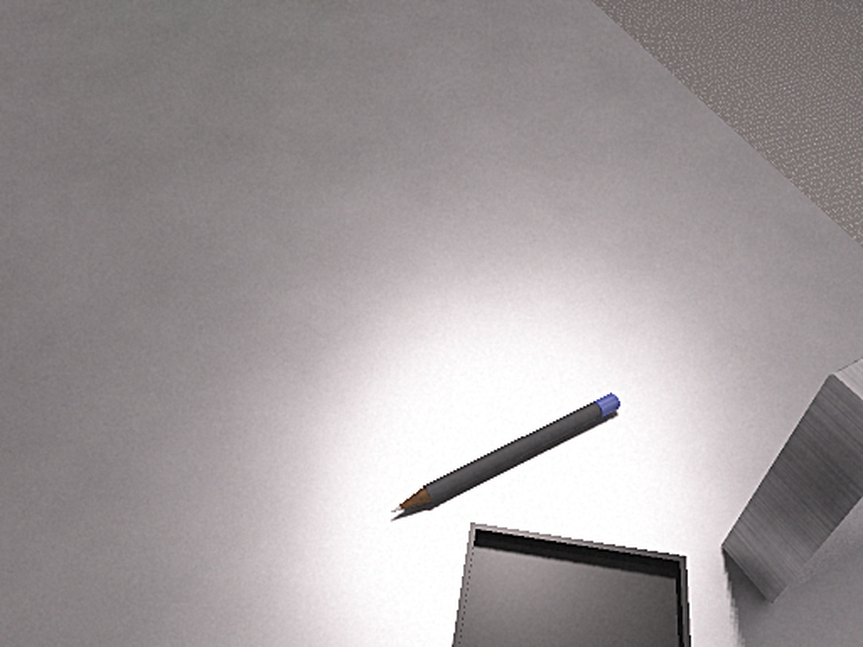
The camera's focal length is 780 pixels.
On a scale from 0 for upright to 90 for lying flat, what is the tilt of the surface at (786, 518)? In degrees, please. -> 0
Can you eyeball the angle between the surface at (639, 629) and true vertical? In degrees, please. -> 90
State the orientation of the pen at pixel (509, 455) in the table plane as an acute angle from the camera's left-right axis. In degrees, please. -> 29
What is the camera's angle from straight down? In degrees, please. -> 42
